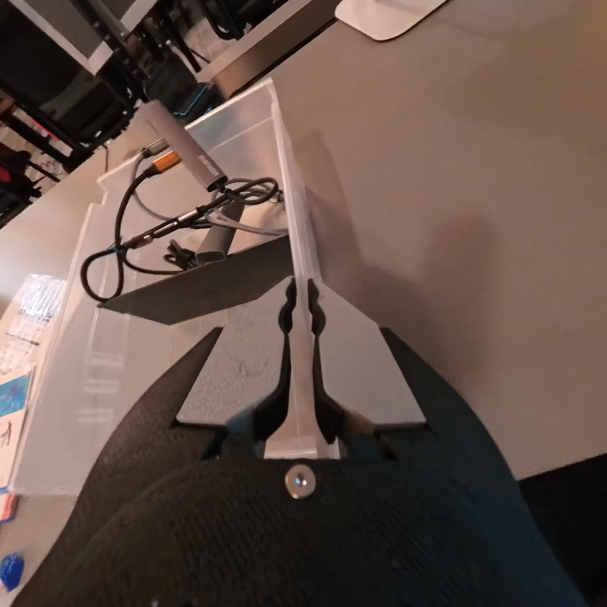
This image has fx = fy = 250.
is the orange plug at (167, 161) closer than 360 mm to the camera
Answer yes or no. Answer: Yes.
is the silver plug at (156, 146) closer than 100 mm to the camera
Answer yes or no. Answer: No.
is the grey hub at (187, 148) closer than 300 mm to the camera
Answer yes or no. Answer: Yes.
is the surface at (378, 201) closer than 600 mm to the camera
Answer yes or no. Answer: Yes.
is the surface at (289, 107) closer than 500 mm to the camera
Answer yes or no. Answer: Yes.
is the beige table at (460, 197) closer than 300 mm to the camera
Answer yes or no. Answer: Yes.
